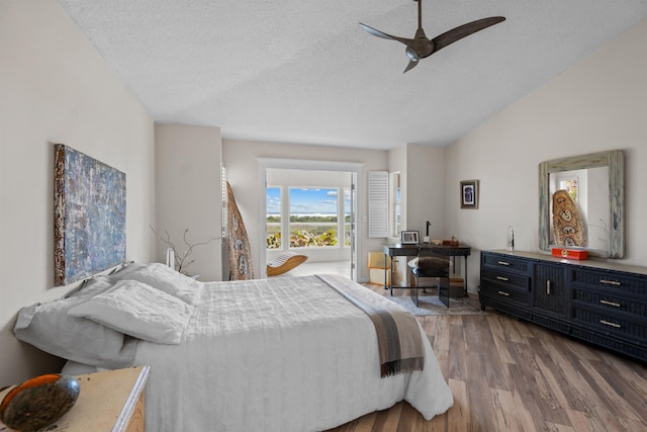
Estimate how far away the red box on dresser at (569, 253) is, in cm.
327.5
